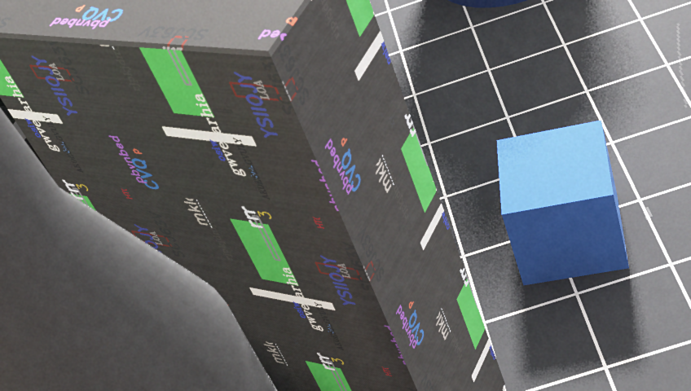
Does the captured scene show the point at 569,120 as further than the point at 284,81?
Yes

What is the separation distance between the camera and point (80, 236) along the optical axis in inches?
7.53

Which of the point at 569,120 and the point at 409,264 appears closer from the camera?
the point at 409,264

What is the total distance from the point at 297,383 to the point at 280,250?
2.49 inches

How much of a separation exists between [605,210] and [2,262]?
22.4 centimetres

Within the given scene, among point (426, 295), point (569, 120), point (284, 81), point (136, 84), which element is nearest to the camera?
point (284, 81)

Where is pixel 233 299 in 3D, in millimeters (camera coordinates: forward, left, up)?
(317, 30, -27)

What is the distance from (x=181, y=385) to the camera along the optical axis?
0.656 ft

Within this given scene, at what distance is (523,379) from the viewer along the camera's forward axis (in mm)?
362

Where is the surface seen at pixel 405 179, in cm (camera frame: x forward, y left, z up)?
(29.1, -1.4, 0.4)

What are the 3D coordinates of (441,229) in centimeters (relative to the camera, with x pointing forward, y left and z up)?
(31.1, -2.5, -0.9)

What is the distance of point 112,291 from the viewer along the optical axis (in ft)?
0.633

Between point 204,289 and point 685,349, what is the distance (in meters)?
0.185

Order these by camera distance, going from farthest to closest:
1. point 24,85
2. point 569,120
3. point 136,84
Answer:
point 569,120
point 24,85
point 136,84

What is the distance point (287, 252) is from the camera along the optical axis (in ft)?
0.944

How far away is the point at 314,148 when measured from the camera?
9.98 inches

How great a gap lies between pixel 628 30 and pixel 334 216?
233mm

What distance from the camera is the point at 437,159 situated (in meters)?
0.442

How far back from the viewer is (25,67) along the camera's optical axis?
0.278 metres

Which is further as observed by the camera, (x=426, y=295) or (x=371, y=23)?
(x=426, y=295)

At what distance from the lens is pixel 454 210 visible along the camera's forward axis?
42.1 centimetres

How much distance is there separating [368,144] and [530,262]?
12.4 cm
